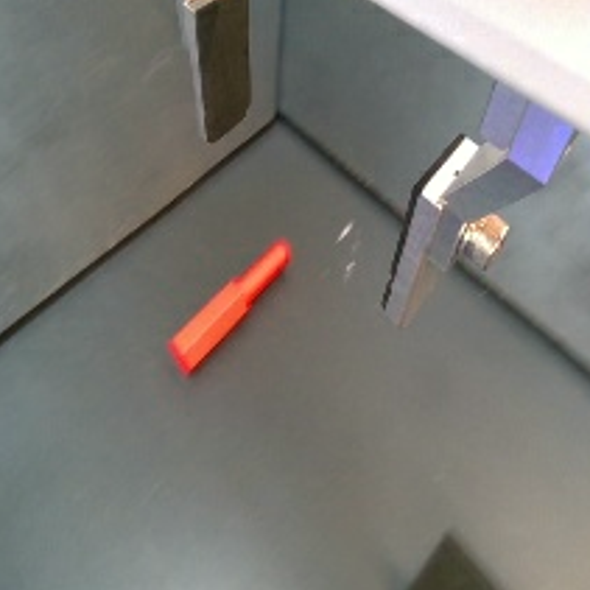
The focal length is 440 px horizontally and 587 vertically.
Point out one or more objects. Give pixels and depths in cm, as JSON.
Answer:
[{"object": "slim bright-red peg", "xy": [227, 308], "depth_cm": 29.8}]

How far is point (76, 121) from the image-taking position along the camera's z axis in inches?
12.61

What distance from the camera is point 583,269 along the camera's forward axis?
30.0cm

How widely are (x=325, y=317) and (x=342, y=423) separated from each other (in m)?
0.06

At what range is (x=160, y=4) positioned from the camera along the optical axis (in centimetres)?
34.8

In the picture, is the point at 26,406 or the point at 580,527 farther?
the point at 26,406

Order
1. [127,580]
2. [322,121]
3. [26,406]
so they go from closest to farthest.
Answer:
[127,580], [26,406], [322,121]

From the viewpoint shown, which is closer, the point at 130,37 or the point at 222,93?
the point at 222,93

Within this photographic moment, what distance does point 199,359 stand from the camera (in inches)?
11.38

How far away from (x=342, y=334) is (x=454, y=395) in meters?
0.08

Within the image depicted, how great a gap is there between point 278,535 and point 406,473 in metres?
0.08

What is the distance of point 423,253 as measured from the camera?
0.383 ft

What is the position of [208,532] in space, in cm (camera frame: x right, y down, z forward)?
(-5.0, 10.2, 25.0)

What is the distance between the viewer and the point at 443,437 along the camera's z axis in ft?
0.92

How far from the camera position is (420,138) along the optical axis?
0.35 metres

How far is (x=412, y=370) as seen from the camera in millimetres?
302

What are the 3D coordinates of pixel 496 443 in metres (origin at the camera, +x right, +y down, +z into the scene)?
(0.126, 0.070, 0.279)

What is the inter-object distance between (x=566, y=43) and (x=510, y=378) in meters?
0.27
